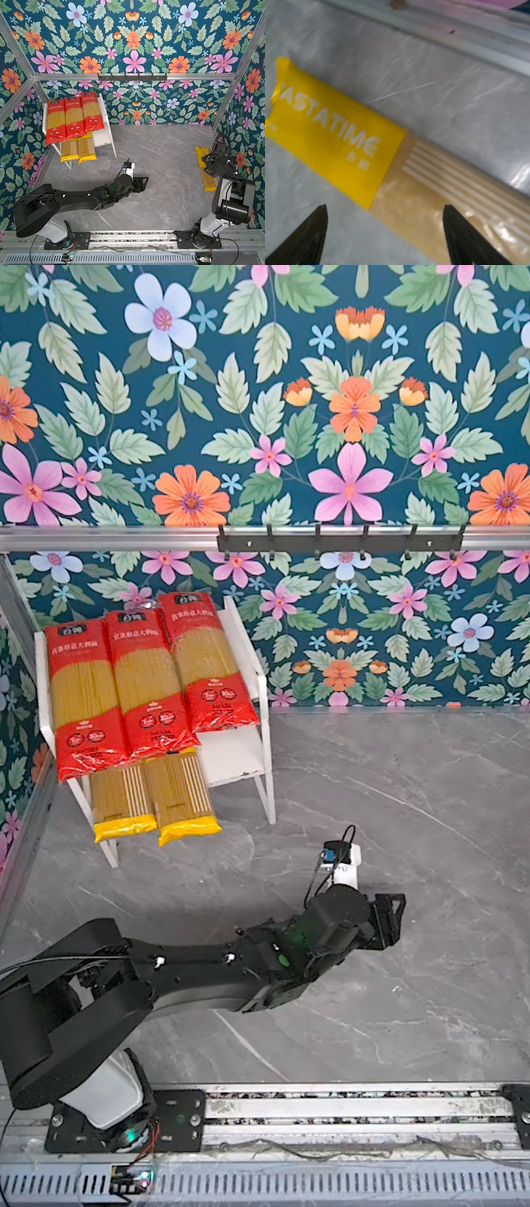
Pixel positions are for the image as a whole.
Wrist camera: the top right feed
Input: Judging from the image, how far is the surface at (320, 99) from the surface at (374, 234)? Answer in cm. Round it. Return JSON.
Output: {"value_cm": 15}
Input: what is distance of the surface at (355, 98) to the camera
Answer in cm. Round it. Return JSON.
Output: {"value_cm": 16}
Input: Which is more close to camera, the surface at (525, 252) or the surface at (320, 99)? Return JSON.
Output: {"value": "surface at (525, 252)"}
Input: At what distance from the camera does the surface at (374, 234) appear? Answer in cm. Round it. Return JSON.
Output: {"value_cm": 16}
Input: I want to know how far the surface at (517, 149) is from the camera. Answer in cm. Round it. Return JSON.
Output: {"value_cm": 13}
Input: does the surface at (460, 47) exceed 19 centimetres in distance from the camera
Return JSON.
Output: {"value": false}
